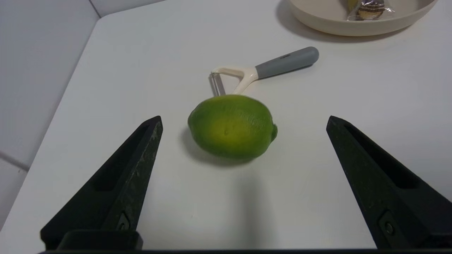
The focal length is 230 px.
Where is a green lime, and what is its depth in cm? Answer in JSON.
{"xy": [233, 128], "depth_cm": 19.3}
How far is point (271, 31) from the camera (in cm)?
37.1
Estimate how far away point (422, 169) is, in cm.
20.2
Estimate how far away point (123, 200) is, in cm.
7.4
